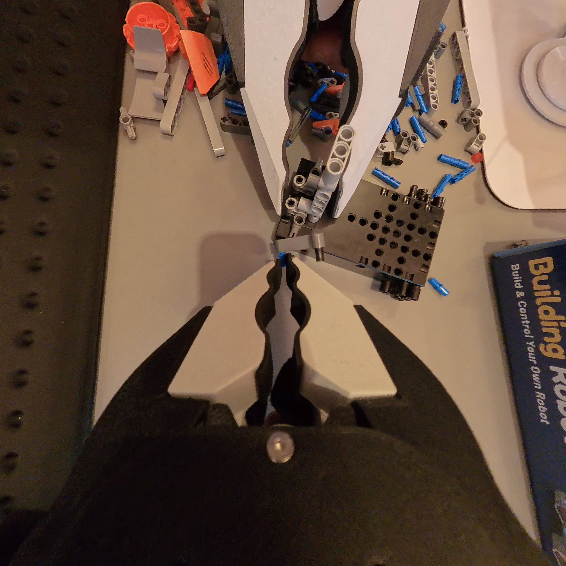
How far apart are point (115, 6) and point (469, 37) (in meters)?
0.290

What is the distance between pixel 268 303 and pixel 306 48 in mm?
156

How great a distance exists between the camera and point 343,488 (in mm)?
44

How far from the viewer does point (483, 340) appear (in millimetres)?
181

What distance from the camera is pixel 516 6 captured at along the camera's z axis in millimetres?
218

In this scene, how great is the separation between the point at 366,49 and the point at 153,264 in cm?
16.7

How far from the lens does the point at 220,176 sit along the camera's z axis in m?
0.178

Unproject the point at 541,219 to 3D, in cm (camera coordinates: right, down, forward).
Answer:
(21.5, -5.3, 19.8)

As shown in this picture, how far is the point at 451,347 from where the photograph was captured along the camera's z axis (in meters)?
0.178

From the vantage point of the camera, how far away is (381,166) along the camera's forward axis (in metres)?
0.191

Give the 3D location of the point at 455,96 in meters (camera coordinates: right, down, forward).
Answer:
(0.145, -0.157, 0.199)

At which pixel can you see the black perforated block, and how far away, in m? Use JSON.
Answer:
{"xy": [395, 235], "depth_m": 0.162}

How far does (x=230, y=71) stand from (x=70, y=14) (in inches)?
4.22

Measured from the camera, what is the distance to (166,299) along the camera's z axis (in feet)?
0.540

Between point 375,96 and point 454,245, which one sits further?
point 454,245

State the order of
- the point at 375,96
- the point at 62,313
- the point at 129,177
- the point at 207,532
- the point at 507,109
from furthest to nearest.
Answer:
the point at 507,109, the point at 129,177, the point at 62,313, the point at 375,96, the point at 207,532

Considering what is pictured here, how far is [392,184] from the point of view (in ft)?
0.615

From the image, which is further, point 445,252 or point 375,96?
point 445,252
